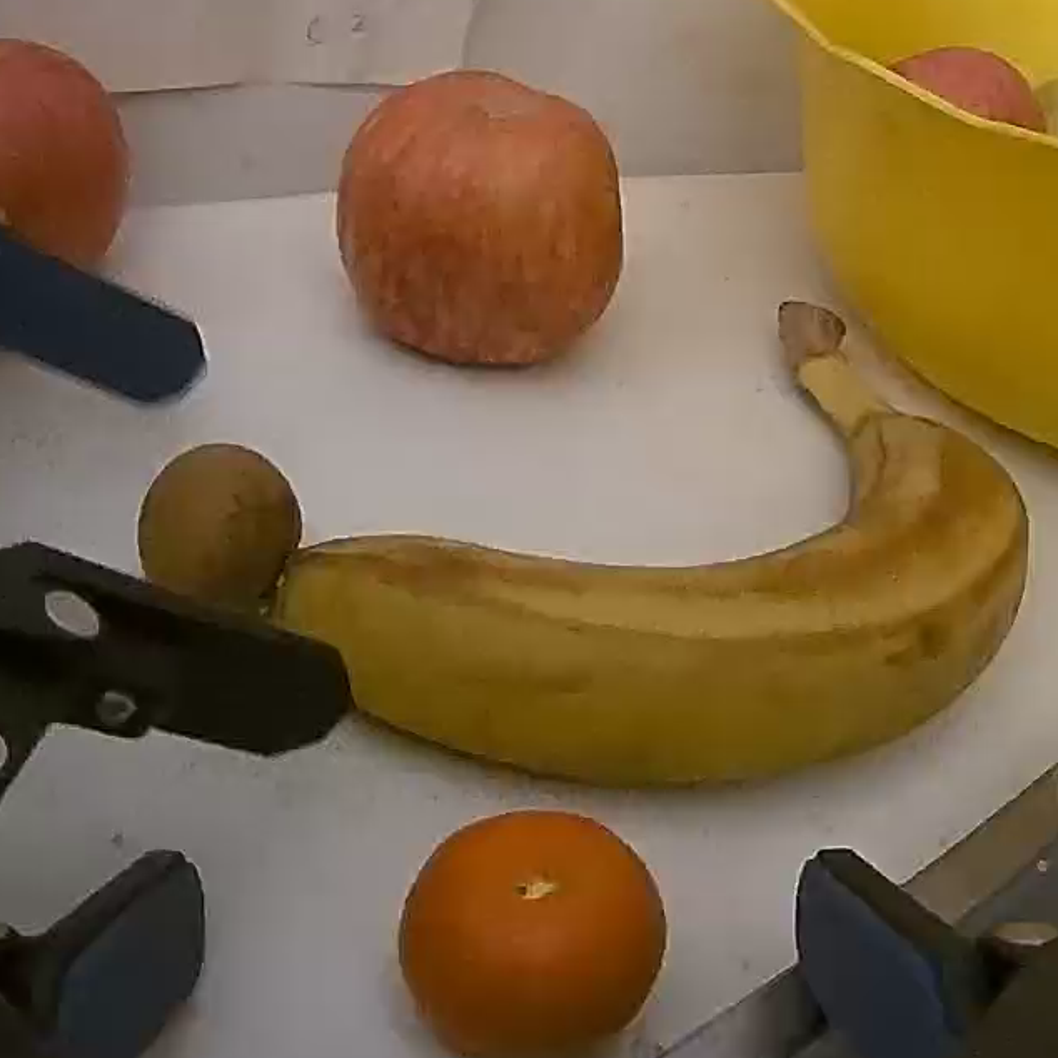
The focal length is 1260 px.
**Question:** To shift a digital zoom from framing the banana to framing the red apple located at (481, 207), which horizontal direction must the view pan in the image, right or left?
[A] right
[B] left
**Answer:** [B] left

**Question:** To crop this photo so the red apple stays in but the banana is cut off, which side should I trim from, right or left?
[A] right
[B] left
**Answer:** [A] right

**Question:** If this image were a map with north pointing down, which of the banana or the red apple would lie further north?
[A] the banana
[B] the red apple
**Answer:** [A] the banana

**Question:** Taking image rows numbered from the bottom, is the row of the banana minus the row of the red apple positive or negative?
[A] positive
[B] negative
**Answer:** [B] negative

